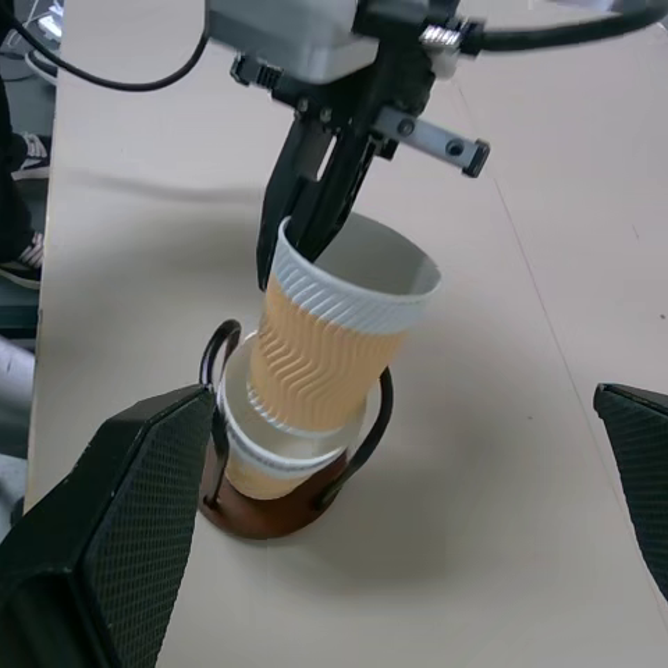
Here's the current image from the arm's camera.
Does moving the holder at (240, 515) to where the top cup is mean moving it farther from the camera or closer to the camera?
(A) farther
(B) closer
(B) closer
Which way does the holder at (240, 515) have to go in the picture to reach the top cup? Up or down?
(A) down
(B) up
(B) up
Does the top cup span more than 3 centimeters in width?
(A) Yes
(B) No
(A) Yes
